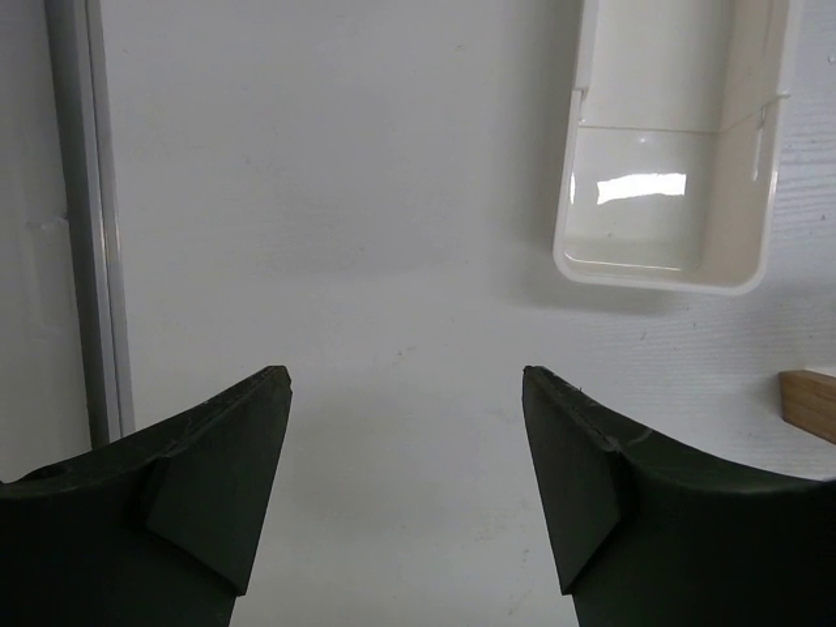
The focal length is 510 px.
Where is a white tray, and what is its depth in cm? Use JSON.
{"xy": [681, 92], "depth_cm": 29.2}
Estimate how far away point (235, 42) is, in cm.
33.8
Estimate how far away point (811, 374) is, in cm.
27.7
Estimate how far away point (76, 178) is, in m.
0.375
